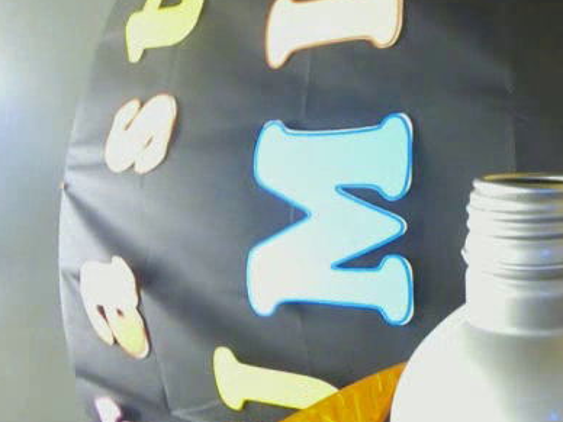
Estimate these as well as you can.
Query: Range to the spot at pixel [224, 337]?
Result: about 32 inches
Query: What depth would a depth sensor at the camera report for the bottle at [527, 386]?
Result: about 3 inches
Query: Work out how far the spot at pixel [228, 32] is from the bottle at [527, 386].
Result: about 38 inches
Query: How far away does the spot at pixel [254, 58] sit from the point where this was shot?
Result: about 34 inches
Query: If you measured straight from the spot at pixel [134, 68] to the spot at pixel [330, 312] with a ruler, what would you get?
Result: about 32 inches
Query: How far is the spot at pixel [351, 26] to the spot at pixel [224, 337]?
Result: about 25 inches
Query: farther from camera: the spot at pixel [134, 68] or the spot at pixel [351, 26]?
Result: the spot at pixel [134, 68]
